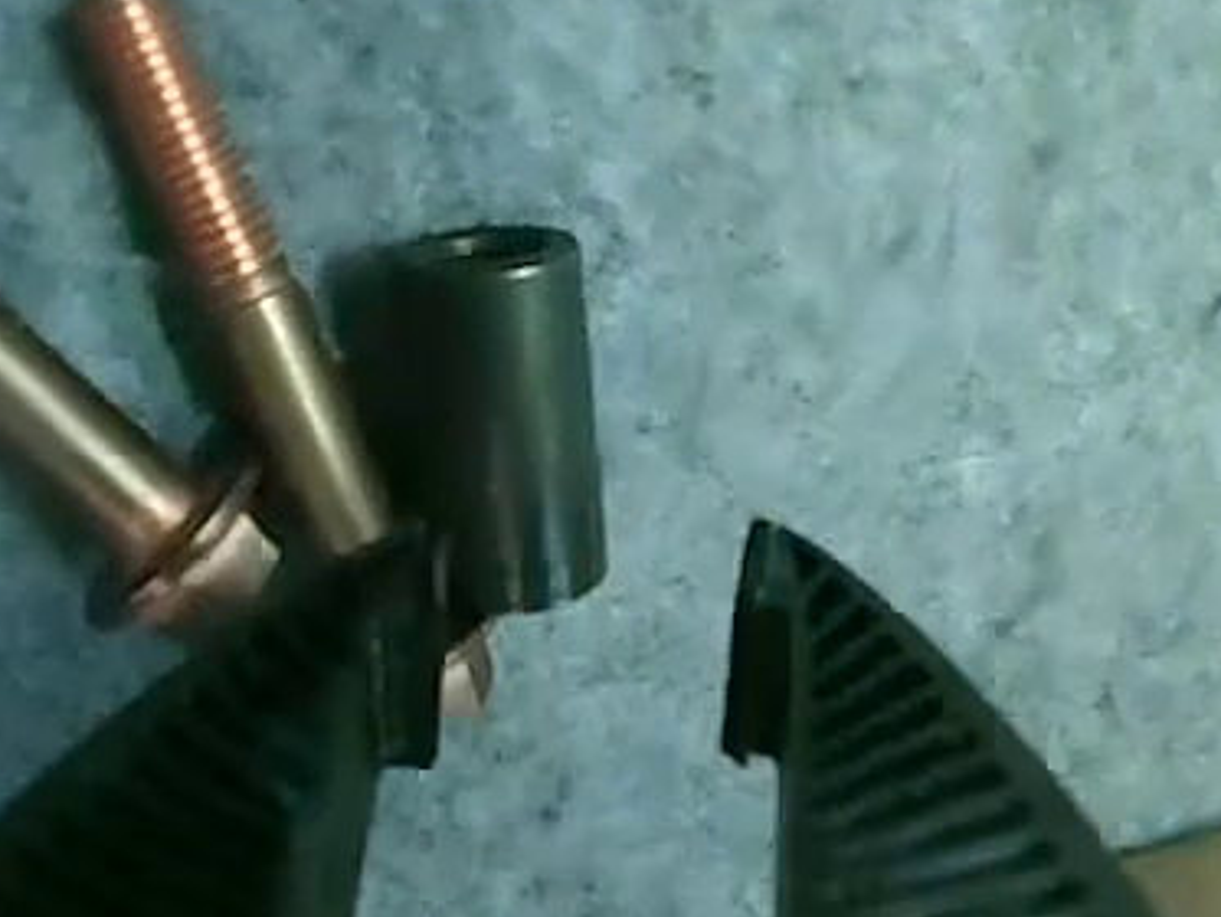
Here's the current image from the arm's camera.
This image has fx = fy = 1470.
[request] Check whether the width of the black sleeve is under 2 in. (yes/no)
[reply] yes
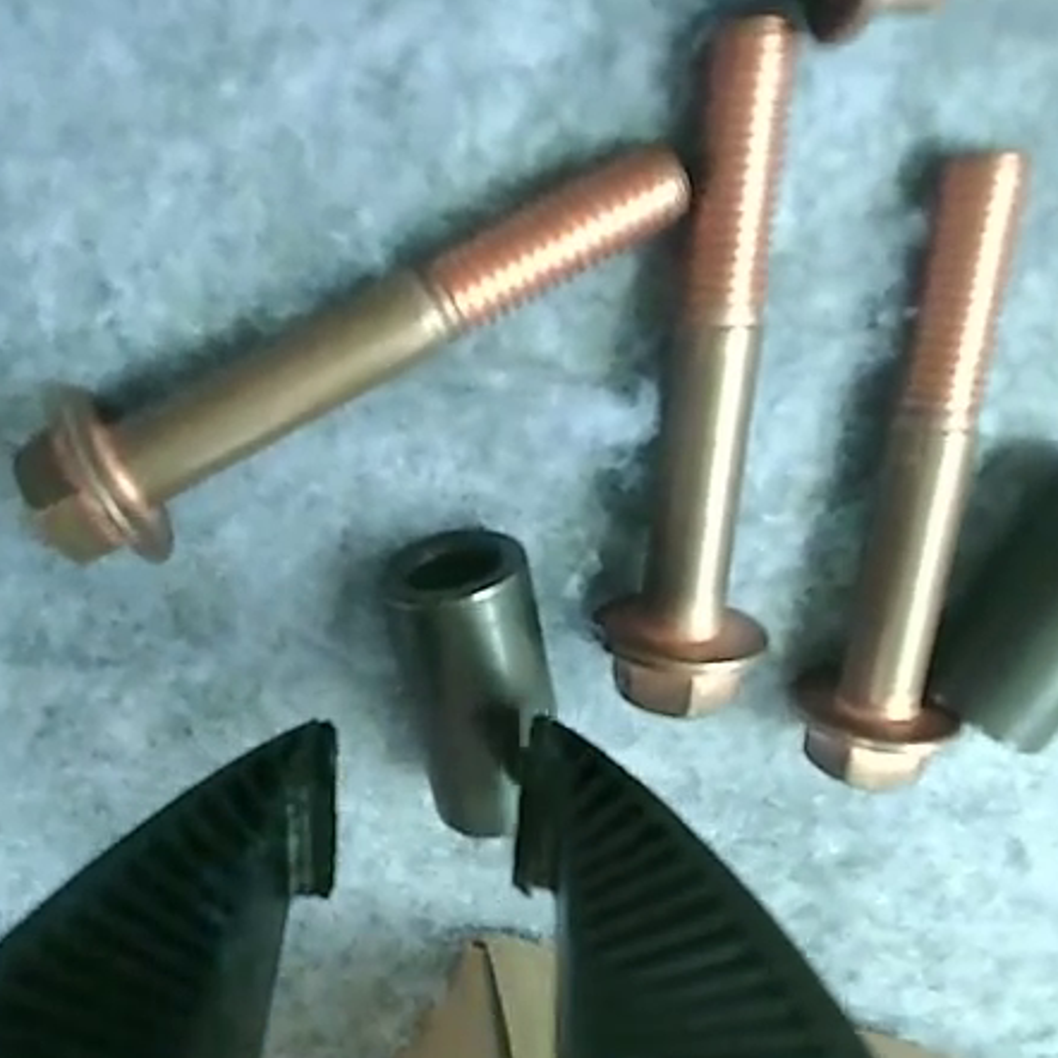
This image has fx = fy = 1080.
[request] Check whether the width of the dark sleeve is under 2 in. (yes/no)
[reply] yes
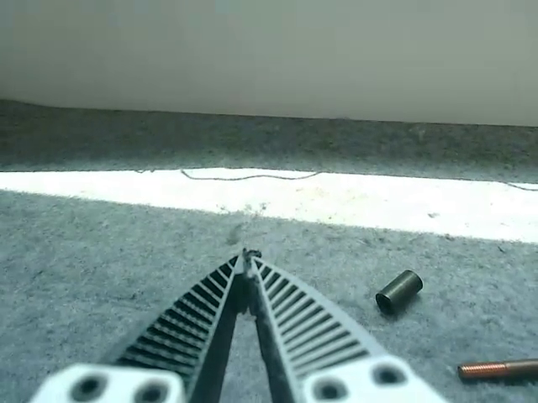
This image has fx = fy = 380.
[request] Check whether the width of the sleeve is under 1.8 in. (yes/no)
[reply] yes
